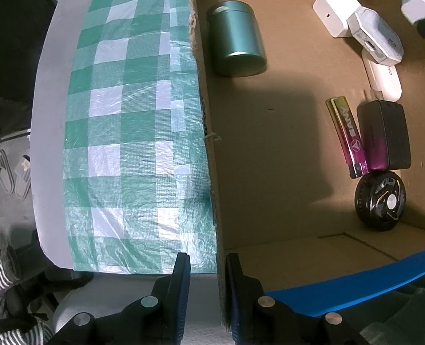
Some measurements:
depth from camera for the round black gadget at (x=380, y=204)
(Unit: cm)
16
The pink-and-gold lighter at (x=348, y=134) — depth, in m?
0.17
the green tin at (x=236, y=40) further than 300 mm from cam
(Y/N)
N
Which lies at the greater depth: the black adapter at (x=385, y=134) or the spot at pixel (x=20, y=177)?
spot at pixel (x=20, y=177)
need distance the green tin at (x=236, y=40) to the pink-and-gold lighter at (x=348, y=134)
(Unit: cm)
13
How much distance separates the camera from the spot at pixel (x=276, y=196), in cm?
18
